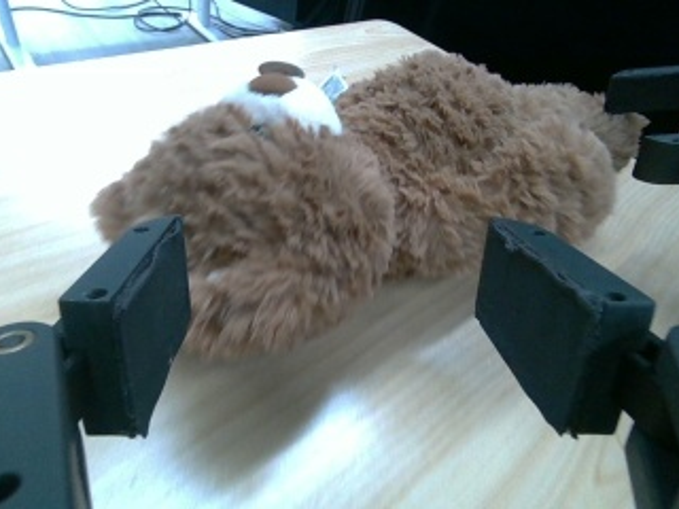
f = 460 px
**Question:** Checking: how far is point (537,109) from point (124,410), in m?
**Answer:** 0.282 m.

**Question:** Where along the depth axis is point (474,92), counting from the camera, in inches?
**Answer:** 10.7 in.

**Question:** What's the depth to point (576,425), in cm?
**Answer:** 8.1 cm.

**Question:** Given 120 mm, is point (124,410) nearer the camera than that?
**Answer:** Yep.

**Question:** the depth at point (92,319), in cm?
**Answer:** 6.9 cm.

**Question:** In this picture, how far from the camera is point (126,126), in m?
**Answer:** 0.360 m.

